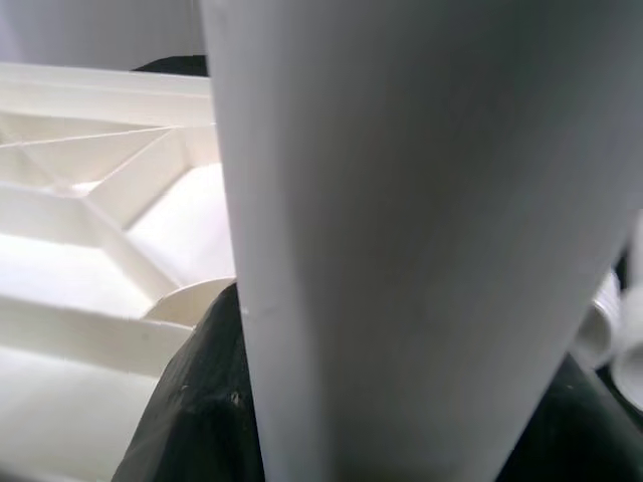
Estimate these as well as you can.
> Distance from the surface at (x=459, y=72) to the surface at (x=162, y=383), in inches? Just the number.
2.3
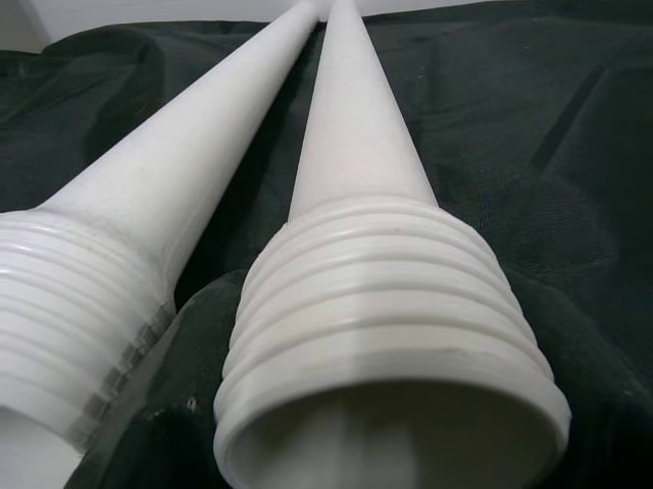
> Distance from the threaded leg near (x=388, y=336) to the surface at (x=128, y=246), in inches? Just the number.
2.1
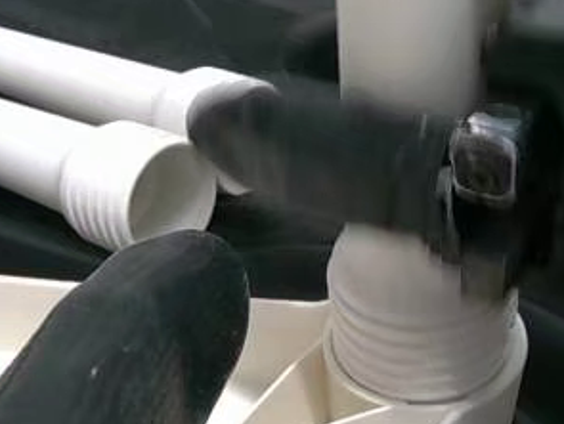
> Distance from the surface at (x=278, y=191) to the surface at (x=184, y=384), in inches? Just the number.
3.6
